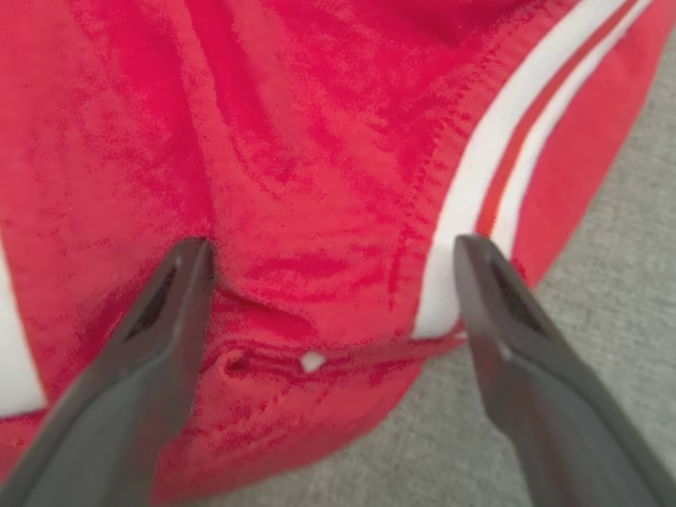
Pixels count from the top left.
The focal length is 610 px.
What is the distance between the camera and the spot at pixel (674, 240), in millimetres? About 124 mm.
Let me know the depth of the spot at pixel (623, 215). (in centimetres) The depth is 12.5 cm.
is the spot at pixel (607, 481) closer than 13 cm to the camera yes
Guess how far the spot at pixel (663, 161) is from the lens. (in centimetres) Depth: 13.3 cm.
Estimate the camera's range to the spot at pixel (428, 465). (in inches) Looks like 3.9 in.
